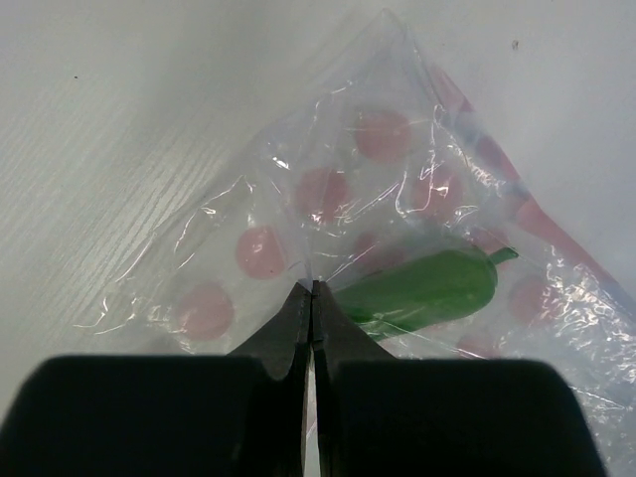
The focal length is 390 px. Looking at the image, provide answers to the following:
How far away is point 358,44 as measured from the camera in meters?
0.176

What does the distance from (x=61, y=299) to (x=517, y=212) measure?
228 millimetres

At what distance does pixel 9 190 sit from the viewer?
16.7 centimetres

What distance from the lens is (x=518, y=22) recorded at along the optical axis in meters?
0.184

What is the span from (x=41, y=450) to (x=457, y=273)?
187 mm

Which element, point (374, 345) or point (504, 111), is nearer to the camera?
point (374, 345)

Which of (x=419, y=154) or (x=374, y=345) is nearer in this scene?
(x=374, y=345)

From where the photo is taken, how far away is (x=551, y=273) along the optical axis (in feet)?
0.696

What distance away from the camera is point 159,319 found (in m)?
0.189

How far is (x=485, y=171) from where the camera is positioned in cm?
19.6

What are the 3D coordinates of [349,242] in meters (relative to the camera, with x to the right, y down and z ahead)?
(0.015, 0.000, 0.199)

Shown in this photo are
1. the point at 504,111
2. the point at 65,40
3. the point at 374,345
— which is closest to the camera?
the point at 374,345

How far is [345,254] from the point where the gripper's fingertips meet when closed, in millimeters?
55

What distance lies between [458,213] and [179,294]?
0.485ft

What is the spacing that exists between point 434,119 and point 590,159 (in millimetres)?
88

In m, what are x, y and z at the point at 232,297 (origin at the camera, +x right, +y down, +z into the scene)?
(-0.044, 0.028, 0.196)

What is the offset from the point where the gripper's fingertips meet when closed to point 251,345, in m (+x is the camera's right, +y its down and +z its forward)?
(-0.013, 0.004, -0.063)

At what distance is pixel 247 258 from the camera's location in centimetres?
19.4

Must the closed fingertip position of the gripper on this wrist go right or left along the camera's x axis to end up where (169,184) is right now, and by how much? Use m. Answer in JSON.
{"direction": "left", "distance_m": 0.066}

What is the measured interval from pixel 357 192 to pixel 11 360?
18.2 cm

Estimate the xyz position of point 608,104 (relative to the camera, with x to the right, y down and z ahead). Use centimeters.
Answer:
(14.8, -7.1, 19.7)

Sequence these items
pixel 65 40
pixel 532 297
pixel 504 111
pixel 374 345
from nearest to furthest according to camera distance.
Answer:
pixel 374 345 < pixel 65 40 < pixel 504 111 < pixel 532 297

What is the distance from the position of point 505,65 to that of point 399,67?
0.053m

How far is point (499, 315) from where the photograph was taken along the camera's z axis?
0.710 feet

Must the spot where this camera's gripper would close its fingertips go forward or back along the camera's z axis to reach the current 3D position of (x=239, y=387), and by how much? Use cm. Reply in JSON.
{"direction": "back", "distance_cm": 11.7}

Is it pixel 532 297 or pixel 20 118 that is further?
pixel 532 297

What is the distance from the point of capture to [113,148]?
170 mm
